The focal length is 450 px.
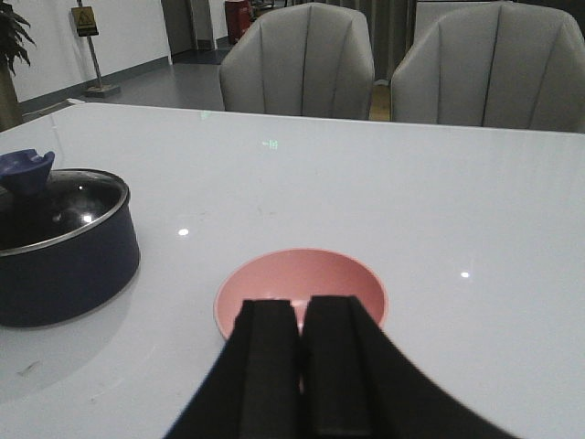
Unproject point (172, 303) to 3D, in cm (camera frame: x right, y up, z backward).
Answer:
(-11.5, -9.1, -43.9)

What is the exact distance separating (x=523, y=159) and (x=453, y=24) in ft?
2.039

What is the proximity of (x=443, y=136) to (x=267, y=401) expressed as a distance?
795 millimetres

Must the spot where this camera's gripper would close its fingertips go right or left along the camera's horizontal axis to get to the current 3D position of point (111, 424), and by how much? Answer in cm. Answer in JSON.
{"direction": "left", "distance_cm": 13.1}

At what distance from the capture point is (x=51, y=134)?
2.991 feet

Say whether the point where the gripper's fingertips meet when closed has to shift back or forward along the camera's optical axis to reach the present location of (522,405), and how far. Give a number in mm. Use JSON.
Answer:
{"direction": "forward", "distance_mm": 208}

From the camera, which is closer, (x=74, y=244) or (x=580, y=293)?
(x=74, y=244)

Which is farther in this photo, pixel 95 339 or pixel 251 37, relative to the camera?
pixel 251 37

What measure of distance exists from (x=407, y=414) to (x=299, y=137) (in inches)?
30.77

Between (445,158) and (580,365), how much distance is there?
1.365 ft

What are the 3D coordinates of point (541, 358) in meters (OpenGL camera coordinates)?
(0.200, -0.119, -0.360)

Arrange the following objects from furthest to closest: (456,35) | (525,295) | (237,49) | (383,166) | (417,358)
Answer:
1. (237,49)
2. (456,35)
3. (383,166)
4. (525,295)
5. (417,358)

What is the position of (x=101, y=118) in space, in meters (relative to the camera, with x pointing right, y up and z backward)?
(-0.414, 0.199, -0.996)

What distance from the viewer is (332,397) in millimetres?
77

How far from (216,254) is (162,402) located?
0.193 m

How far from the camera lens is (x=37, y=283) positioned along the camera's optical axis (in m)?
0.389

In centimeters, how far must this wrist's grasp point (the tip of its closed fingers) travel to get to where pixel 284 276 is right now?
29.8

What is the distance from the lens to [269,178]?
2.242 feet

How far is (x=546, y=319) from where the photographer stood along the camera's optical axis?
39.9 centimetres

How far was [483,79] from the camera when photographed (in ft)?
3.863

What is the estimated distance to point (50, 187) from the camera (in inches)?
17.43

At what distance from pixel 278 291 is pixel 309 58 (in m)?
1.093

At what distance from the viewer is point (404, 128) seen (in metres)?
0.851

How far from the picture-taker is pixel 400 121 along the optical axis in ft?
3.902

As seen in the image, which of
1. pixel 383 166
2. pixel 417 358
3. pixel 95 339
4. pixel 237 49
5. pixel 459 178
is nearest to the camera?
pixel 417 358

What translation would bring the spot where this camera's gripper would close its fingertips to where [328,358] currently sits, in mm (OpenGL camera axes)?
(4, 3, 30)
